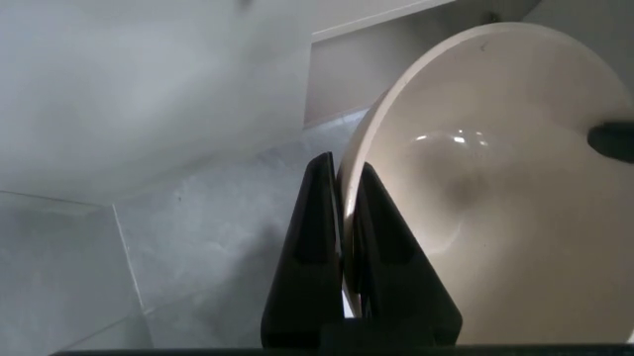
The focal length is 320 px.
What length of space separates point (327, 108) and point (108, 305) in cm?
51.1

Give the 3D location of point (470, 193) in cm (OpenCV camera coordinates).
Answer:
(8.2, 0.6, 17.1)

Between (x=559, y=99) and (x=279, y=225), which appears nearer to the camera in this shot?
(x=559, y=99)

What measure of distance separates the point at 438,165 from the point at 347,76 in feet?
1.582

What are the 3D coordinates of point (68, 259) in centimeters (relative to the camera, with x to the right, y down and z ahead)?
(-37.4, 11.7, 48.7)

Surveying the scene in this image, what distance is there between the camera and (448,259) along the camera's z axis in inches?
6.68

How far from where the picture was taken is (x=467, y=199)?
171mm

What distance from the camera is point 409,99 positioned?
0.142m

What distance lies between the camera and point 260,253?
0.658 metres

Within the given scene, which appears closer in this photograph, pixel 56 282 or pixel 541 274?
pixel 541 274

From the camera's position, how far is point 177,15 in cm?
21.2

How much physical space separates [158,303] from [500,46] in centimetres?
68.5

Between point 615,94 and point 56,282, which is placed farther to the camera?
point 56,282

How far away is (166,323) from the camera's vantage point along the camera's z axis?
619 mm

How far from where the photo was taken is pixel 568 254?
6.01 inches

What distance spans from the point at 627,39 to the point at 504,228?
0.404 metres

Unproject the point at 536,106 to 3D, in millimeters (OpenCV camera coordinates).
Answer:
(100, -34, 145)

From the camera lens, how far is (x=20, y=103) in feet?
0.756

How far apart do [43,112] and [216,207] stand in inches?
16.68

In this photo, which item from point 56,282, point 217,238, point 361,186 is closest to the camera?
point 361,186

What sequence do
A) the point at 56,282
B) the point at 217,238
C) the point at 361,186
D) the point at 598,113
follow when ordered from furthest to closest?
the point at 217,238, the point at 56,282, the point at 598,113, the point at 361,186

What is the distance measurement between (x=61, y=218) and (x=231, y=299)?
1.052 ft

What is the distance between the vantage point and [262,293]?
65.2cm
